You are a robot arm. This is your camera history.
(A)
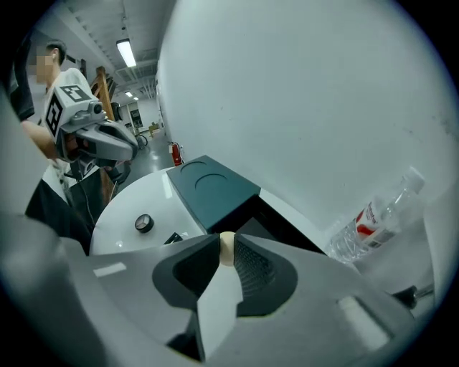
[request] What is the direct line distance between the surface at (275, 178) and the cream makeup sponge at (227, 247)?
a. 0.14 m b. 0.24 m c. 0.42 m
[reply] b
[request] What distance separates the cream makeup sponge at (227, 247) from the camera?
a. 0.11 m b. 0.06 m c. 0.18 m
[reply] a
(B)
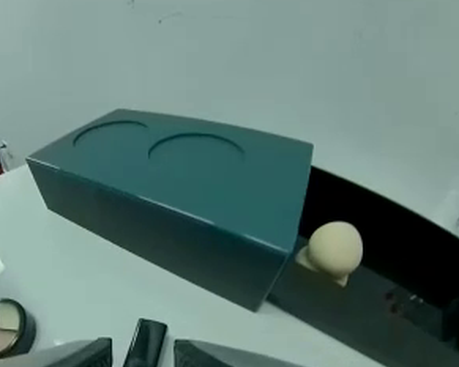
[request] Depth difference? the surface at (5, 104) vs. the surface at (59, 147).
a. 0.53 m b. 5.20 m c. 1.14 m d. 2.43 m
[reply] a
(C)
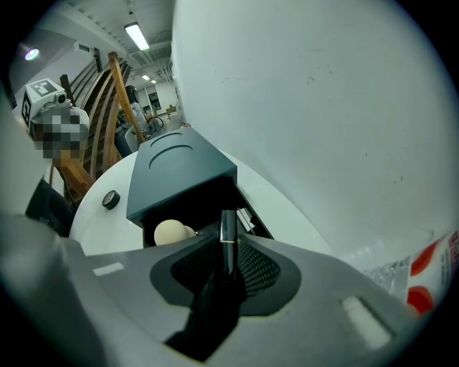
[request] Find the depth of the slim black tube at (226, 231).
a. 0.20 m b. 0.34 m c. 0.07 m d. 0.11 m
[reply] d
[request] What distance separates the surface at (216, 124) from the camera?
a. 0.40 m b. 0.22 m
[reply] a
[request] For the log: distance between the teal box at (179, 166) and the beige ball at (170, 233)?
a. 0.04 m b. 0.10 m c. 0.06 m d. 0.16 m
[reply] b
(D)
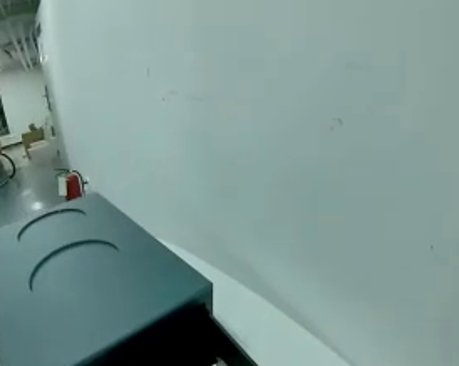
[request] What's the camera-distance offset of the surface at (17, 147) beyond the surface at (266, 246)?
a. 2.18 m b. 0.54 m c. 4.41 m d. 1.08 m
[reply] c
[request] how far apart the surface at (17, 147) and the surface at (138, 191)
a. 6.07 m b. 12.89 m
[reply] a
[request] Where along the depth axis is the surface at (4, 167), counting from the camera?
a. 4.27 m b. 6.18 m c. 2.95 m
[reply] c
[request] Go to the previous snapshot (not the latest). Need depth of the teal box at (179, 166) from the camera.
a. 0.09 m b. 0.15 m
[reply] b
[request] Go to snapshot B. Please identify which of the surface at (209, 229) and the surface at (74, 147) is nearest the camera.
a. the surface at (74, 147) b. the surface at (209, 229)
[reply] b
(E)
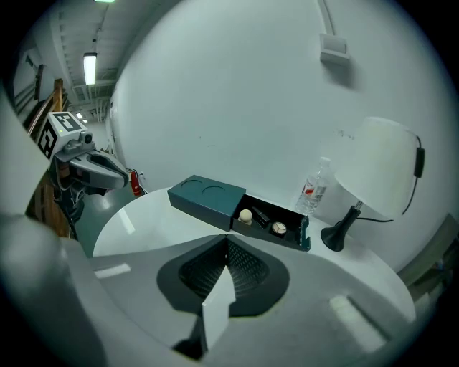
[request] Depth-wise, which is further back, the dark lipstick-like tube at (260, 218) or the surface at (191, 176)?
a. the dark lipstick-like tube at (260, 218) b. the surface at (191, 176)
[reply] b
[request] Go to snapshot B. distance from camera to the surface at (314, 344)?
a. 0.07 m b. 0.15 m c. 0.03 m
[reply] b
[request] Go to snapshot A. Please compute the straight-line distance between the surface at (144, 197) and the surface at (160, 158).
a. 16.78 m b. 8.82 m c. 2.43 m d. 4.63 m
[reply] c
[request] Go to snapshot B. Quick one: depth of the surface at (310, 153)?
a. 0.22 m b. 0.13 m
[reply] a
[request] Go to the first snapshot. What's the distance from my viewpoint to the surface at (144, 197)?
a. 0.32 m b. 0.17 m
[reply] a
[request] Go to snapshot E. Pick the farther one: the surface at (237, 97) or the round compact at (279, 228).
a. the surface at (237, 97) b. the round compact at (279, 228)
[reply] a
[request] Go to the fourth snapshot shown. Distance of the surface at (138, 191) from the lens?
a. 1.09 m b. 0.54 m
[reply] b
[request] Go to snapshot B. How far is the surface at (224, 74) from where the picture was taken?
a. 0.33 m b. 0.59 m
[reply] a
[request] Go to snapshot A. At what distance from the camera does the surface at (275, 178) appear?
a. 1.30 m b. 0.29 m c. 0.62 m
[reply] b
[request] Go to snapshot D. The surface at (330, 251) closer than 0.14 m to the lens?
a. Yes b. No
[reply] b
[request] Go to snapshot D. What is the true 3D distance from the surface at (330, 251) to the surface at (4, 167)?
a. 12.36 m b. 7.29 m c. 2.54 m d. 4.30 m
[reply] d
